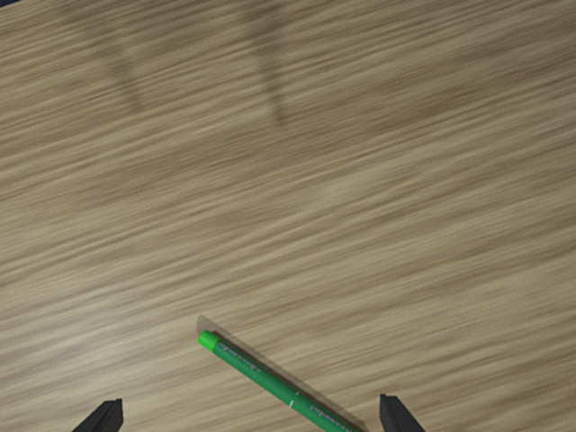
To point the jaws dead-on at the spot at pixel (x=442, y=151), how much should they move horizontally and vertically in the gripper's frame? Answer in centimeters. 10.8cm right, then 7.4cm up
Are the gripper and the pen aligned to within 3.4cm? Answer yes or no. No
Tell me whether the spot at pixel (x=387, y=100) sits left of the fingers. Answer yes or no. No
Should the end effector go left or right so it's aligned with the spot at pixel (x=414, y=347)? Right
